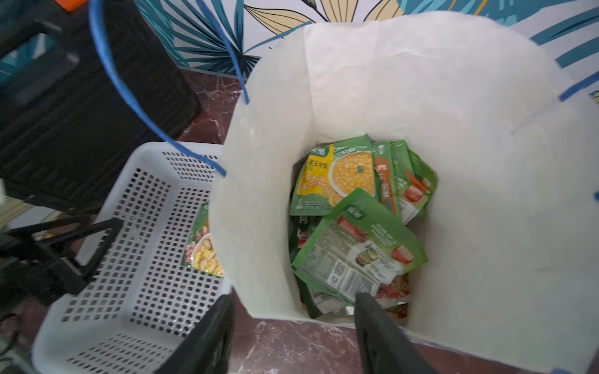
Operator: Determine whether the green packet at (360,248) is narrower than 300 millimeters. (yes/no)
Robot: Yes.
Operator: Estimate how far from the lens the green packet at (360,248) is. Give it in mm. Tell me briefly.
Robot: The depth is 272 millimeters.
